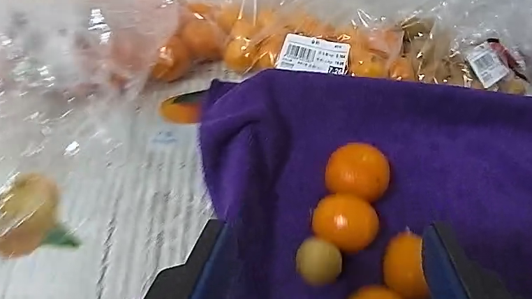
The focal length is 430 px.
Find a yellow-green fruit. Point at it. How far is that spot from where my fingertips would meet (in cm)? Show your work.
Where the fingertips would meet: pixel (328, 232), depth ~ 13.1 cm
Yellow-green fruit: pixel (318, 258), depth ~ 21.6 cm
Forward = object depth - fingertip depth = 21.6 - 13.1 = 8.5 cm
Right of the fingertips ~ -0.5 cm
Down from the fingertips ~ 3.7 cm
Straight-line distance = sqrt(forward**2 + right**2 + down**2) = sqrt(8.5**2 + (-0.5)**2 + 3.7**2) = 9.3 cm
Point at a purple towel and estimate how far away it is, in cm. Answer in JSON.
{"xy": [496, 166], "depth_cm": 31.3}
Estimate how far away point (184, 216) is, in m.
0.250
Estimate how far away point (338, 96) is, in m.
0.319
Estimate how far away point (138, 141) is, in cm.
29.2
